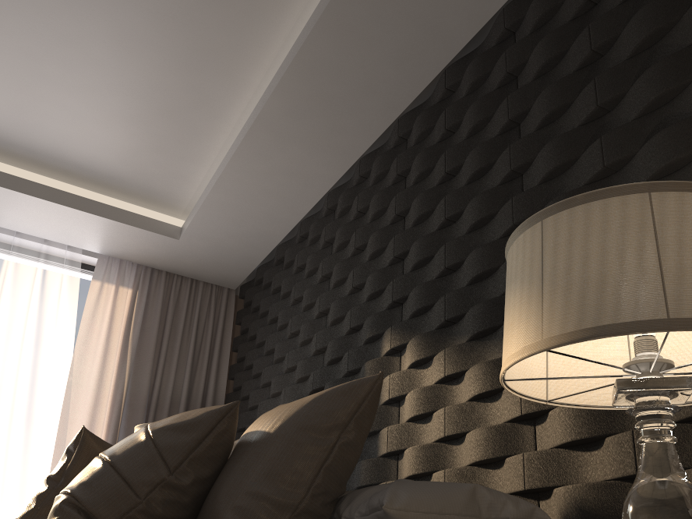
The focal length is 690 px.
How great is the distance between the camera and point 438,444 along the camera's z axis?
7.43 ft

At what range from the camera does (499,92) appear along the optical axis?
2.41 meters

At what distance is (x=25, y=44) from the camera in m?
3.21

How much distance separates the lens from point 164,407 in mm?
4672

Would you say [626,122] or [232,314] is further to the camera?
[232,314]

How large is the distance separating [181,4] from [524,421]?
6.98 ft

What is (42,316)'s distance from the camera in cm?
449

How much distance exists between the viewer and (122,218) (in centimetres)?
435

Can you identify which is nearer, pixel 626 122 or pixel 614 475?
pixel 614 475

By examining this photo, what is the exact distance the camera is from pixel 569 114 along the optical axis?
201 cm

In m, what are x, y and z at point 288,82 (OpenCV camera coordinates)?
(-0.24, -0.75, 2.99)

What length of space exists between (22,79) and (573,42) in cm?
259

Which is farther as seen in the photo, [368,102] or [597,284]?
[368,102]

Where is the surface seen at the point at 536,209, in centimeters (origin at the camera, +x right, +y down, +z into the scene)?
(58, -15, 203)

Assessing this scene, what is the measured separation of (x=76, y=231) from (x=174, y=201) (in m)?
0.62

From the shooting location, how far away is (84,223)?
4.38 metres

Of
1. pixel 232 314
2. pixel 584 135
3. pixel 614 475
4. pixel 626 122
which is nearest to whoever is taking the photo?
pixel 614 475

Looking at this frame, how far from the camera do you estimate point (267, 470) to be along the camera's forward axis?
174 centimetres

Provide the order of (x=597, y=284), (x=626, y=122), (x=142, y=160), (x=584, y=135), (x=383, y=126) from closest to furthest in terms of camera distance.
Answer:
(x=597, y=284) → (x=626, y=122) → (x=584, y=135) → (x=383, y=126) → (x=142, y=160)

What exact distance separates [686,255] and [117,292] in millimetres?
4356

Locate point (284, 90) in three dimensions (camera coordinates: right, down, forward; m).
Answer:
(-0.26, -0.73, 3.05)

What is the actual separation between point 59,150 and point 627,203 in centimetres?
366

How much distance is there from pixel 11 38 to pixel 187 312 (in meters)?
2.29
